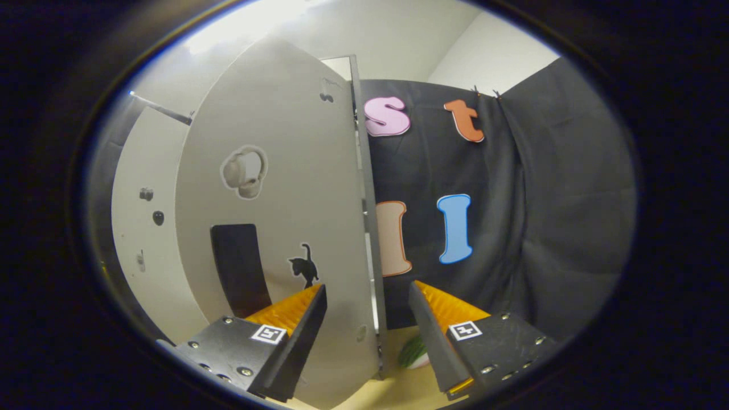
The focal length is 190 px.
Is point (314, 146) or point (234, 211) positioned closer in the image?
point (234, 211)

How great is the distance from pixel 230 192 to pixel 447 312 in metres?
0.176

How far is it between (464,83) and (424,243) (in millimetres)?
1453

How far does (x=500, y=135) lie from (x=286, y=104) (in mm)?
973

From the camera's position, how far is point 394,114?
0.668m

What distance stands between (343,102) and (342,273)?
318 millimetres

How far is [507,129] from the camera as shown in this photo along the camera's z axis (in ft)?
2.179

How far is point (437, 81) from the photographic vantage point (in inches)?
56.60

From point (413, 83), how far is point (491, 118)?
1.502 feet

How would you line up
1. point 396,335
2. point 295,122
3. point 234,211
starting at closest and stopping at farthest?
point 234,211
point 295,122
point 396,335

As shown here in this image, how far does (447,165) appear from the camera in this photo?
2.180 feet

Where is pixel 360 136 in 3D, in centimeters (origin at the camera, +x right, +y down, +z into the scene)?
(-0.8, -14.2, 29.4)

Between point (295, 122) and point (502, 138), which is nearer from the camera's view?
point (295, 122)

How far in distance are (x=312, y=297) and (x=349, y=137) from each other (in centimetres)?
26.6

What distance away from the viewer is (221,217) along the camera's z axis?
0.100 metres

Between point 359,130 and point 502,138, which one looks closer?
point 359,130

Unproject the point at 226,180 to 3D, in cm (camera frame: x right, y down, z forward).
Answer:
(-10.3, -2.5, 10.6)

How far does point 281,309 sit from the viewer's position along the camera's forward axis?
0.308 ft

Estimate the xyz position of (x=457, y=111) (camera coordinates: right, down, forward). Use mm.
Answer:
(447, -538, 680)

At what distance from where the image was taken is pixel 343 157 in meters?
0.259

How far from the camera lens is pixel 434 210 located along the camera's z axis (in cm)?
66.0

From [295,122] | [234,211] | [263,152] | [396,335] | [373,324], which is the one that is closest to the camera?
[234,211]

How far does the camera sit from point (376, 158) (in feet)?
2.159
